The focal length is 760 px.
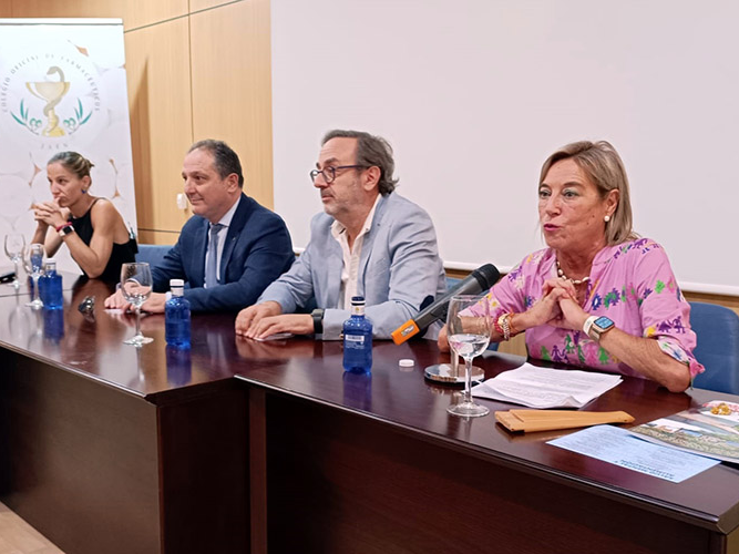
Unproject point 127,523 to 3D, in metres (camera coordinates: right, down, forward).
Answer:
(-0.58, 0.60, 1.87)

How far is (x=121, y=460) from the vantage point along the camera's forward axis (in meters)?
1.90

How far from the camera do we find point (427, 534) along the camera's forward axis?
1469 mm

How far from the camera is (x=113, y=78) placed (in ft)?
16.4

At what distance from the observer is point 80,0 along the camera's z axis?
567 cm

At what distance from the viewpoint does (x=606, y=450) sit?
1.14 metres

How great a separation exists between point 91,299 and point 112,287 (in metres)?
0.60

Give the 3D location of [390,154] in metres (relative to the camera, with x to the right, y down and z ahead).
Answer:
(0.07, -0.39, 2.41)

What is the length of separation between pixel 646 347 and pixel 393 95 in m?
2.29

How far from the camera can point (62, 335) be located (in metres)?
2.15

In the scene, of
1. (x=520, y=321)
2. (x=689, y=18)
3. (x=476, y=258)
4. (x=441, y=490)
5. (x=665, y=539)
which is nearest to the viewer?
(x=665, y=539)

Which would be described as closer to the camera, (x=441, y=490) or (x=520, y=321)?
(x=441, y=490)

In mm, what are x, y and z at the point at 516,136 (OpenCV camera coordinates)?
(598, -568, 3066)

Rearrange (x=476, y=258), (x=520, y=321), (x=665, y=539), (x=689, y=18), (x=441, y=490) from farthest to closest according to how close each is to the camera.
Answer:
(x=476, y=258)
(x=689, y=18)
(x=520, y=321)
(x=441, y=490)
(x=665, y=539)

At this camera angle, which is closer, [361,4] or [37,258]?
[37,258]

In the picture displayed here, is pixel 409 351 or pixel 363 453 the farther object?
pixel 409 351

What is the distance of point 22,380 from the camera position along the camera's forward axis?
2457 millimetres

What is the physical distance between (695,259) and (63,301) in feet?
7.35

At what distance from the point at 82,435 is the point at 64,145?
3.41m

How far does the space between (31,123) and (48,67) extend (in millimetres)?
386

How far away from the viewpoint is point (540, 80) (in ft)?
9.74

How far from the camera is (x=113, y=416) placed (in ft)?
6.35

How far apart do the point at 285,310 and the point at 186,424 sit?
0.83 meters
